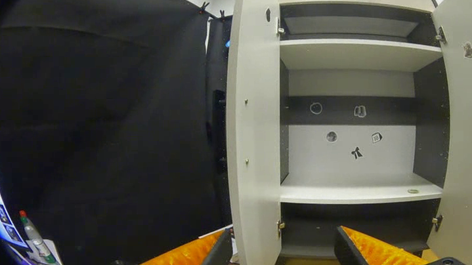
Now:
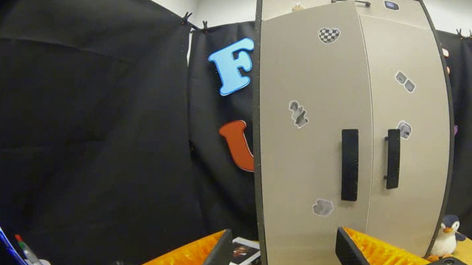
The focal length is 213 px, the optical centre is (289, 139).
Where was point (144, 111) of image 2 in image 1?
[163, 93]
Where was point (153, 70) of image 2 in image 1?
[172, 55]
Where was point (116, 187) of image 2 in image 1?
[131, 164]
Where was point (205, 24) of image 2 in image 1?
[222, 13]
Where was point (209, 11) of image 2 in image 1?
[226, 1]
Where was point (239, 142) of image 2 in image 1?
hidden
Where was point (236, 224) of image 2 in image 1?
hidden
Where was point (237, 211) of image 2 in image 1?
hidden
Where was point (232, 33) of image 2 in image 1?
hidden
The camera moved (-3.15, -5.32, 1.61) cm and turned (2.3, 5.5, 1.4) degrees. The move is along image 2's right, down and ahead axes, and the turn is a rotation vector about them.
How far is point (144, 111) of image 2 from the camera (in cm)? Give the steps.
Match in image 1: (163, 93)
Lens distortion: too large to triangulate
Depth by eye ≈ 74.9 cm
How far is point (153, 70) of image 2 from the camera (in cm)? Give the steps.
Match in image 1: (172, 55)
Lens distortion: too large to triangulate
Depth by eye ≈ 76.3 cm
